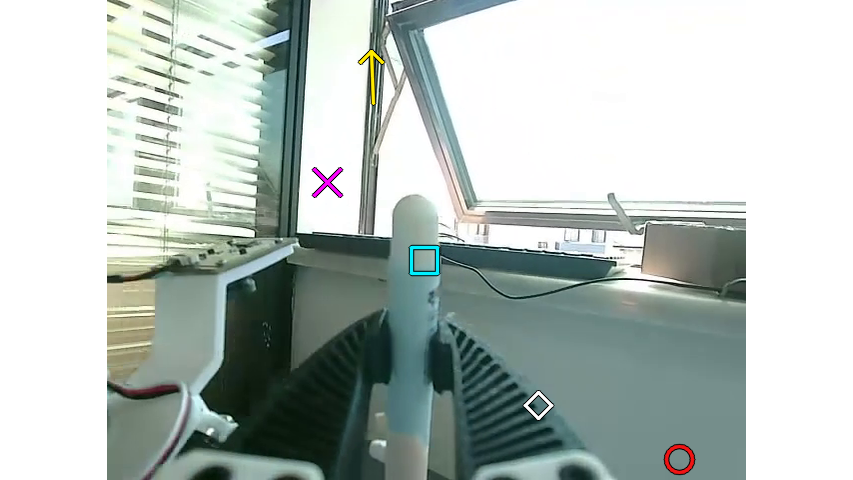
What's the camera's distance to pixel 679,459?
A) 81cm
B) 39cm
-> B) 39cm
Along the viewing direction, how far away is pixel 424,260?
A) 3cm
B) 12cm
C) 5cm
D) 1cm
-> B) 12cm
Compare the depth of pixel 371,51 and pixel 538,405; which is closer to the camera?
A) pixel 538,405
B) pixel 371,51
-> A) pixel 538,405
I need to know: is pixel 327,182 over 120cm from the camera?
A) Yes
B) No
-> B) No
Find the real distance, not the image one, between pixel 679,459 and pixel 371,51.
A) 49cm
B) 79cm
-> B) 79cm
